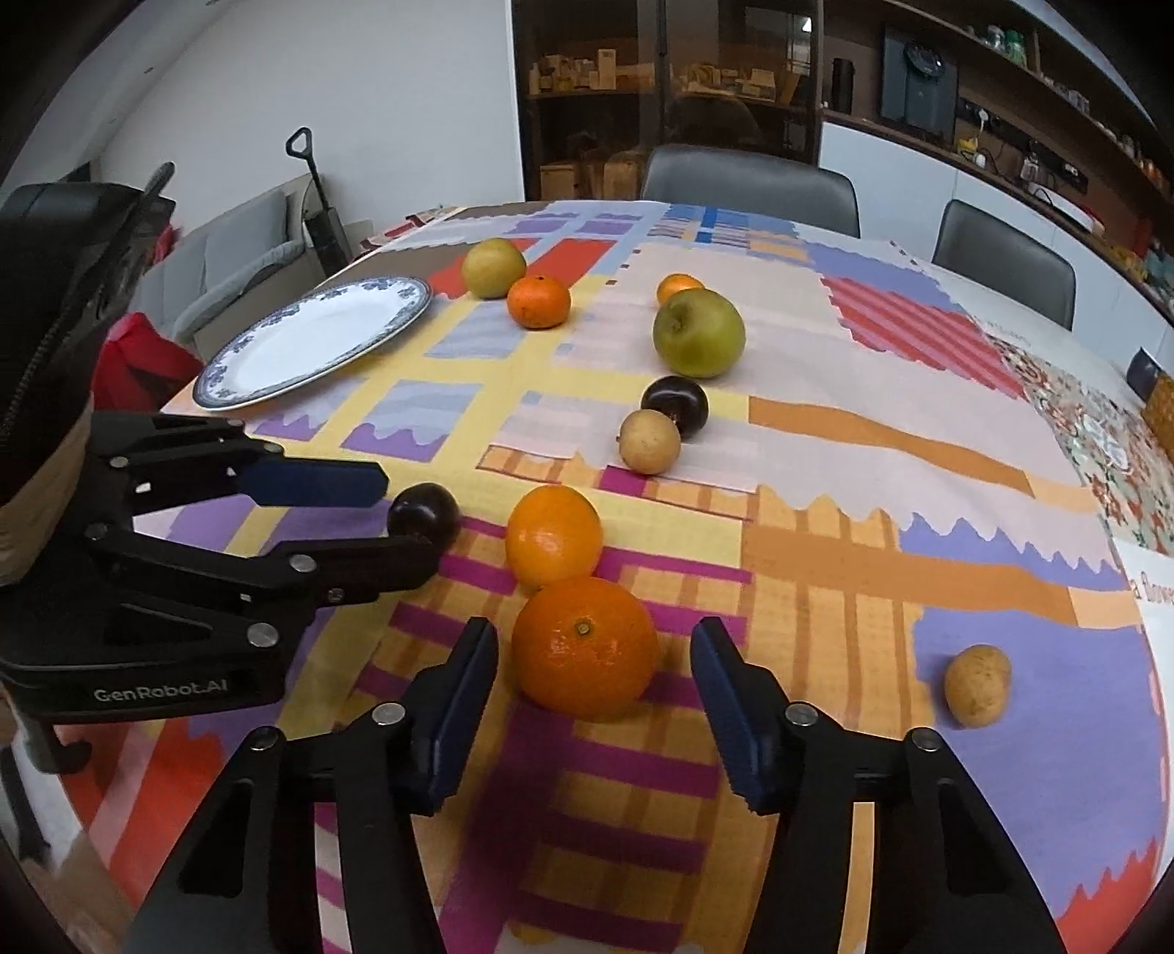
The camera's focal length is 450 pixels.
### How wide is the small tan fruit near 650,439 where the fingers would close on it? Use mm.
about 25 mm

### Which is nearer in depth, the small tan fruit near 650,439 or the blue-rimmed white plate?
the small tan fruit

